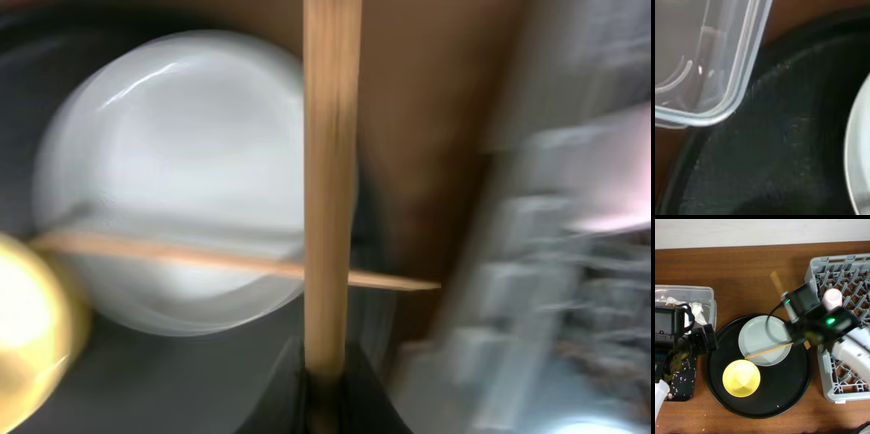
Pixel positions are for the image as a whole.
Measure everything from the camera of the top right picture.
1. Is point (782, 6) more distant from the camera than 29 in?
No
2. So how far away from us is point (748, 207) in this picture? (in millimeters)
Approx. 290 mm
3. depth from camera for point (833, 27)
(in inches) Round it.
Approx. 12 in
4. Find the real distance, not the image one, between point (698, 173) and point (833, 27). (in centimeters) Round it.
Approx. 14 cm
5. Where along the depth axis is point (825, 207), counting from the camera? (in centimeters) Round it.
Approx. 30 cm
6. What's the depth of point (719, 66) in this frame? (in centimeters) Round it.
Approx. 28 cm
